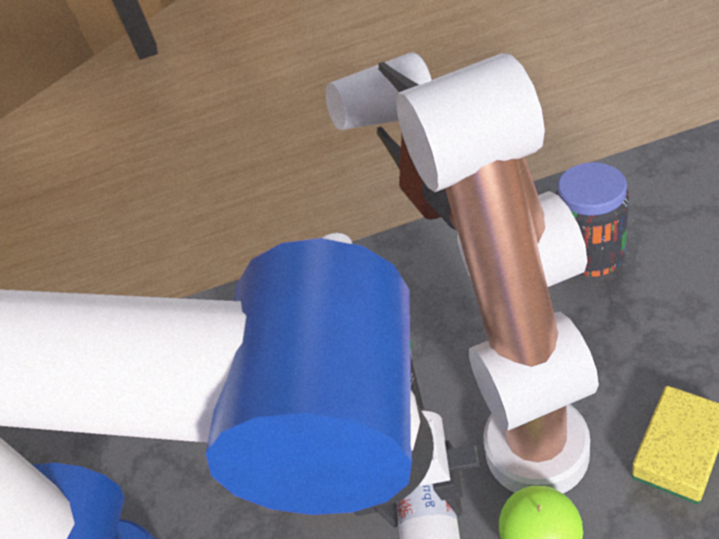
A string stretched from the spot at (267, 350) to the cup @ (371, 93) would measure 50.5 centimetres.
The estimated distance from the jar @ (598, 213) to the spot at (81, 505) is 58.7 centimetres.
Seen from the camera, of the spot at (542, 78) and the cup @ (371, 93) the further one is the spot at (542, 78).
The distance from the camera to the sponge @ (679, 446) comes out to 73.2 centimetres.
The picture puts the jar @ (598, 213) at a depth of 84.7 centimetres.
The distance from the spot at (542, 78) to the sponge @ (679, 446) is 201.3 centimetres.
